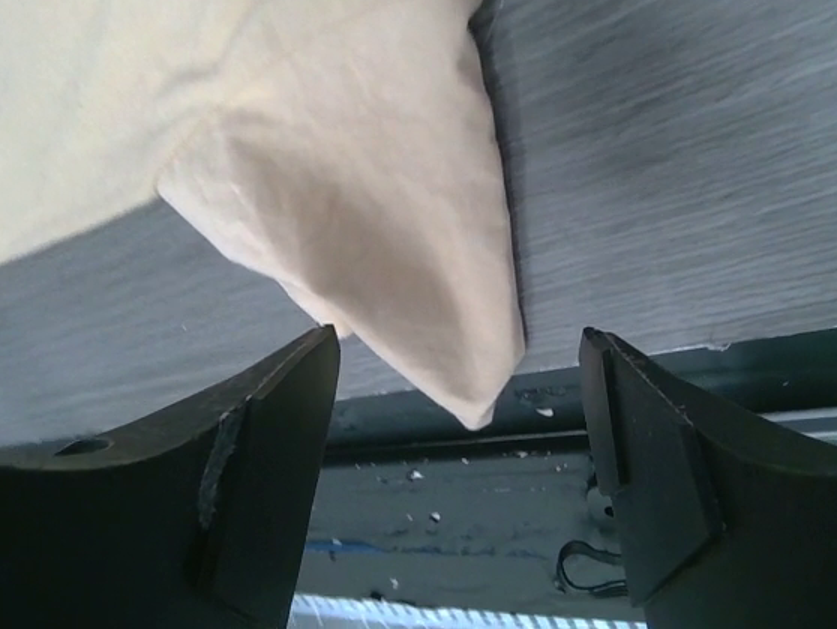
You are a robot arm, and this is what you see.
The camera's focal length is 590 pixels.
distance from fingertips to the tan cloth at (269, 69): 13 centimetres
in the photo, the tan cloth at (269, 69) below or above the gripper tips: above
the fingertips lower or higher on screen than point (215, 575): higher
